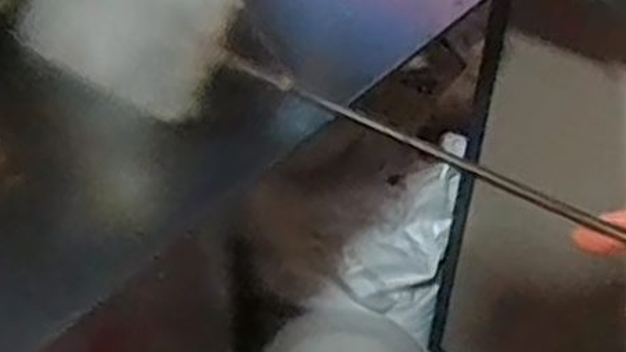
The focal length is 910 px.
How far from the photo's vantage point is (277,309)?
3.912 feet

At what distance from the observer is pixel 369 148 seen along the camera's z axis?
108.4 centimetres

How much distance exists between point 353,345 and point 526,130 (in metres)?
0.43

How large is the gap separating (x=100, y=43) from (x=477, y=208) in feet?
2.25

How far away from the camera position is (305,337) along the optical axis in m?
1.21

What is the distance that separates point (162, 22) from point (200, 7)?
0.81 inches

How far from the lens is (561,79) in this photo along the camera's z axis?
2.843 feet

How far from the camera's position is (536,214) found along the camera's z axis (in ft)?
3.34

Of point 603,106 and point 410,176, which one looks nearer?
point 603,106

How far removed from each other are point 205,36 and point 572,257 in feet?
2.25

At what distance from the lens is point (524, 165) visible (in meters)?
0.95

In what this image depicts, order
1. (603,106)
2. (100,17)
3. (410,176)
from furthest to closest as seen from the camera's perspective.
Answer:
(410,176) > (603,106) > (100,17)

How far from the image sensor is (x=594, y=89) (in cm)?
84.9

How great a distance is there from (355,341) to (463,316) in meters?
0.15

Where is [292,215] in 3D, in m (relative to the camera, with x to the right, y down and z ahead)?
(-0.025, 0.050, 1.149)

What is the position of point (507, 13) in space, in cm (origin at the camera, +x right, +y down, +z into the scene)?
(18.7, -15.6, 86.3)

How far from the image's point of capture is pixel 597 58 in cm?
82.4

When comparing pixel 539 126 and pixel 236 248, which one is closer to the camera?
pixel 539 126

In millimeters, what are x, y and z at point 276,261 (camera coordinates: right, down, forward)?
(-47, 110, 1171)

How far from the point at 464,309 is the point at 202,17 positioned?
797mm

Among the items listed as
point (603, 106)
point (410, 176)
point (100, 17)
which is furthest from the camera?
point (410, 176)

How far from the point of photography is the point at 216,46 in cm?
44.4
